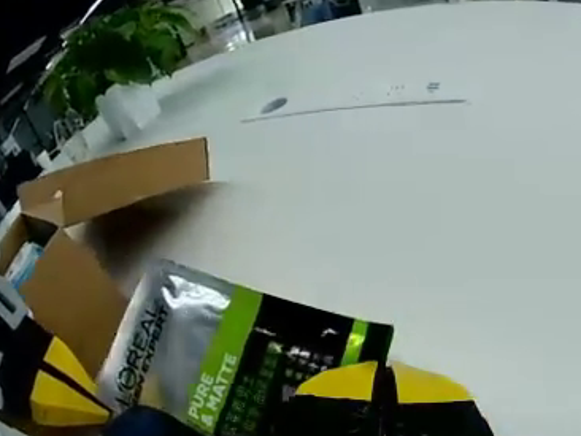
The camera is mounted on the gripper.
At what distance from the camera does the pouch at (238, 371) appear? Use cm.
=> 14.0 cm.
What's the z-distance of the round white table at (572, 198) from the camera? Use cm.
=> 15.0 cm.
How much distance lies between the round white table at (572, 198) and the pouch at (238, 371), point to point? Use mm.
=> 210 mm.
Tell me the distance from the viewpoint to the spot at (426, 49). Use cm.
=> 41.8 cm.
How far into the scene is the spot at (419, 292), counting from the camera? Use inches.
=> 6.3 in.
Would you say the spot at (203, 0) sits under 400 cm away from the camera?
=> No.
